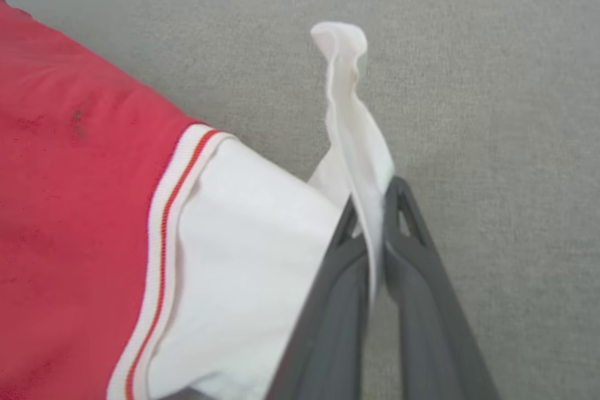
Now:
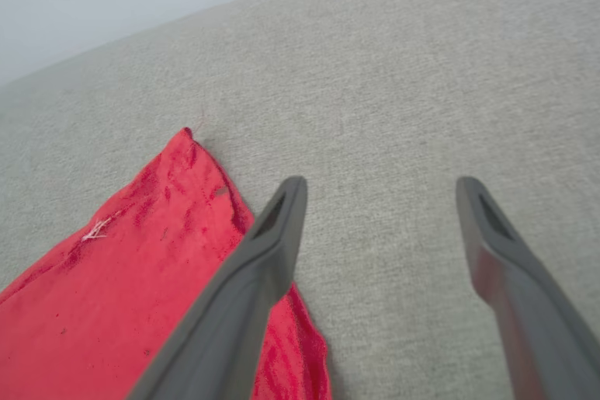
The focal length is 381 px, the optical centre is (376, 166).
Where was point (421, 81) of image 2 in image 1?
[472, 202]
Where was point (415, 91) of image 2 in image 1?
[463, 214]
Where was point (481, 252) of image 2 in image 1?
on the gripper
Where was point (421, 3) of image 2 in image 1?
[491, 89]
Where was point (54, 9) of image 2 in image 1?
out of view
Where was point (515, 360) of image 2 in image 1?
on the gripper
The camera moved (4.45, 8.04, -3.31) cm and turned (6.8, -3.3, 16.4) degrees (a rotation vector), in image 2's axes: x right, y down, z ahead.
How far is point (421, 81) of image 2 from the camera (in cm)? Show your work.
In image 1: (472, 202)
Lens distortion: small
With the camera's turn undone = (472, 202) rotated by (-6.8, 3.3, -16.4) degrees = (510, 216)
Parallax in y = 216 - 81 = 135 px
Pixels from centre = 216 - 166 = 50 px
Depth = (focal length × move down - pixels from centre × move ahead) / parallax = (381 × 8.04 - 50 × (-3.31)) / 135 = (3063.24 - (-165.5)) / 135 = 3228.74 / 135 = 23.9 cm
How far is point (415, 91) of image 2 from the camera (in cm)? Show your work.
In image 1: (463, 214)
Lens distortion: small
With the camera's turn undone = (463, 214) rotated by (-6.8, 3.3, -16.4) degrees = (505, 230)
Parallax in y = 230 - 91 = 139 px
Pixels from centre = 230 - 166 = 64 px
Depth = (focal length × move down - pixels from centre × move ahead) / parallax = (381 × 8.04 - 64 × (-3.31)) / 139 = (3063.24 - (-211.84)) / 139 = 3275.08 / 139 = 23.6 cm
